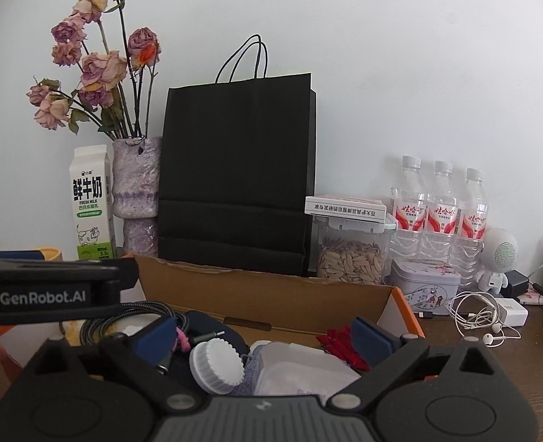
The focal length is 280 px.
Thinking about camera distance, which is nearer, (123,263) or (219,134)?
(123,263)

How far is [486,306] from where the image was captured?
0.339m

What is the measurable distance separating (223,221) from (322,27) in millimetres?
414

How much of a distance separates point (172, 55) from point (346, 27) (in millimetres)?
366

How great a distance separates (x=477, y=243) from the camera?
39.1cm

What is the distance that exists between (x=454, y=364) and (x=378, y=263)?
33.0cm

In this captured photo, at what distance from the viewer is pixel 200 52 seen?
1.646ft

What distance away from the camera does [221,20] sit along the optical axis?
480 millimetres

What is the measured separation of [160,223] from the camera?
1.516ft

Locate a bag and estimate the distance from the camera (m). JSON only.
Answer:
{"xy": [237, 176], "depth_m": 0.415}

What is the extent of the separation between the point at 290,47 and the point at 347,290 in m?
0.446

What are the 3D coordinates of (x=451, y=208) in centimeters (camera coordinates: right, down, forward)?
(29.7, -2.9, 39.8)

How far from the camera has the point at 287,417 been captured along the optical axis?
47 millimetres

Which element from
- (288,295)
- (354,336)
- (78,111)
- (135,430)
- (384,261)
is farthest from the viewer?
(78,111)

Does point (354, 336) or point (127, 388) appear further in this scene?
point (354, 336)

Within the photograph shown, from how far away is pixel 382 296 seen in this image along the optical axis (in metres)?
0.276

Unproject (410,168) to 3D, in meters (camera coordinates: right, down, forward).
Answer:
(0.230, -0.092, 0.425)

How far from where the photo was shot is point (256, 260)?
0.424 metres

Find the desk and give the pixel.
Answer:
(532, 364)

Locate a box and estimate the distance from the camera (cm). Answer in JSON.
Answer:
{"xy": [264, 293], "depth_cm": 30.3}

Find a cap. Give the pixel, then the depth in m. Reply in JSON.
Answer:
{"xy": [217, 364], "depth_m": 0.165}
